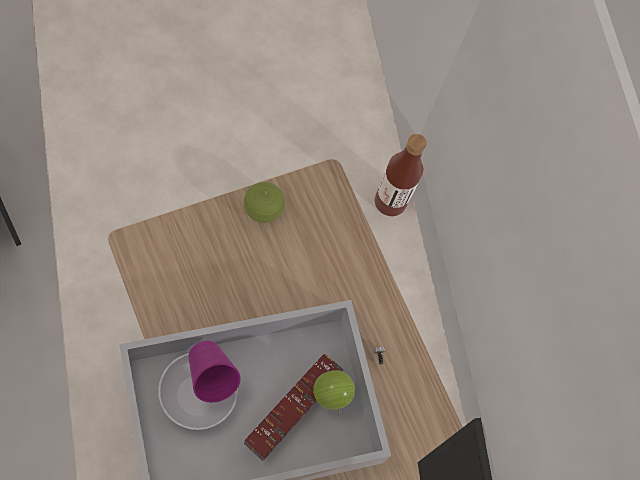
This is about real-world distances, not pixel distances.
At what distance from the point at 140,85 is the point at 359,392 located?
691mm

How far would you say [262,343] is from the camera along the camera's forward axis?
5.382 ft

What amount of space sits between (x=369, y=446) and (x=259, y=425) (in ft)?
0.615

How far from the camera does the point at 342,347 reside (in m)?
1.654

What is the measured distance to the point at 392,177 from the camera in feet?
5.365

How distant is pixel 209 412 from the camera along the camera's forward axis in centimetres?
158.3

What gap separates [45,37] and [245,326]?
2.259 feet

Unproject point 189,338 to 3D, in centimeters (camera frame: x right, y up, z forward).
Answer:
(-20.8, -15.7, 156.1)

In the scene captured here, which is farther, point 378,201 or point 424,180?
point 424,180

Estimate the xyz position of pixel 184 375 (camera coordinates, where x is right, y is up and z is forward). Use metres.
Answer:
(-0.221, -0.221, 1.597)

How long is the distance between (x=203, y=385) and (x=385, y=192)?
45.6cm

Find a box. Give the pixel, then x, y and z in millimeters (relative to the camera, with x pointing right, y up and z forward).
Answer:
(288,410), at (-50, -273, 1566)

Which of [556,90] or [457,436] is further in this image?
[556,90]

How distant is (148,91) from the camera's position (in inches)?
70.72

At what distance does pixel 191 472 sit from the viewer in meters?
1.549

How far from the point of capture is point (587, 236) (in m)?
1.832

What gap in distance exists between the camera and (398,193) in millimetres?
1670

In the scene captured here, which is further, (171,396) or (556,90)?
(556,90)
